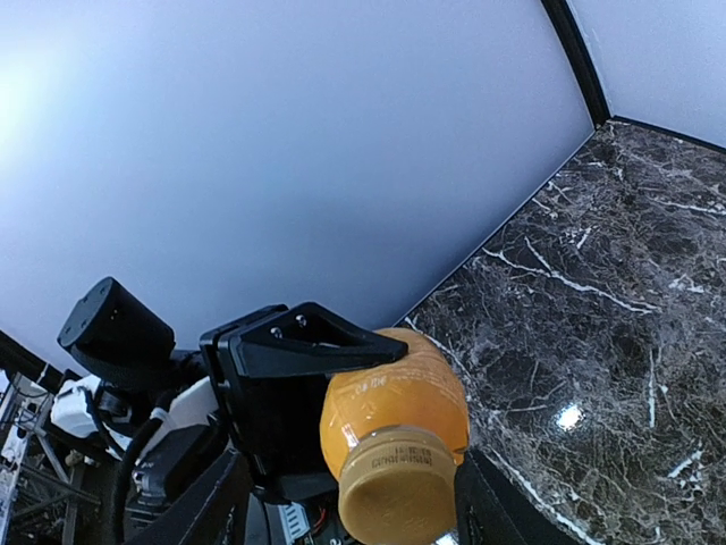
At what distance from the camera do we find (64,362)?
495mm

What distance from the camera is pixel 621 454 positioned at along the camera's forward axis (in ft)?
0.933

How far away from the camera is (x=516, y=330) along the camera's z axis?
0.454 m

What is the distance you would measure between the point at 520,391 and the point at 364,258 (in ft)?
0.958

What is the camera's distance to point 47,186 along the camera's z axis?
0.384 m

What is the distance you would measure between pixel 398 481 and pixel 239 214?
0.443 meters

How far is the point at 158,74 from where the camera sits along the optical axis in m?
0.378

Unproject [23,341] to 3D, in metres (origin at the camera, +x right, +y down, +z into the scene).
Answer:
(-0.521, 0.107, 0.456)

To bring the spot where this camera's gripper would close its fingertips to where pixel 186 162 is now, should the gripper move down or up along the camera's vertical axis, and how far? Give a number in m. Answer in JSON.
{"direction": "up", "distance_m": 0.188}

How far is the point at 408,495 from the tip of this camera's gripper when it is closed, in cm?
2.3

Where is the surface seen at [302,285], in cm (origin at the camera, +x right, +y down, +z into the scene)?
(-7.4, 1.8, 56.9)

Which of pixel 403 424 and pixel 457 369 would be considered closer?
pixel 403 424

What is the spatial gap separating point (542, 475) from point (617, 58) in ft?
2.014

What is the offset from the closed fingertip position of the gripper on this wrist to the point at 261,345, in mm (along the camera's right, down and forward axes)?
(-42, -19, 79)

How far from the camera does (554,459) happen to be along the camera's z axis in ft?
1.077

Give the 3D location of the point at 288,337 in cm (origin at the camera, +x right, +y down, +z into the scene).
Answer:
(-3.2, 3.2, 19.0)

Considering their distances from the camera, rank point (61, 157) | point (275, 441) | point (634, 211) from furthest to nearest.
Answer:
point (634, 211), point (61, 157), point (275, 441)

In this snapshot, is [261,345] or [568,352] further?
[568,352]

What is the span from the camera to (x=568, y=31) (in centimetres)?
48.5

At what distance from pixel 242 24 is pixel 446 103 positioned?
0.298 m

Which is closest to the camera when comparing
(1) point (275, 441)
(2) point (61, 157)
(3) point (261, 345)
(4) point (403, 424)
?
(4) point (403, 424)

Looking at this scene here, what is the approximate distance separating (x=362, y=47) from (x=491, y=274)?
1.178ft

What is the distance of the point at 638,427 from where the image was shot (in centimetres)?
28.8

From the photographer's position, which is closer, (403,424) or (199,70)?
(403,424)

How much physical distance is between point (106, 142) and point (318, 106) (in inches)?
10.71

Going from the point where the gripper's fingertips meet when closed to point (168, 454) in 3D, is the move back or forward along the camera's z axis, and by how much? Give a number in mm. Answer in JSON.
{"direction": "forward", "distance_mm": 40}

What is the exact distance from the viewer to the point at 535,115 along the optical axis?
1.847ft
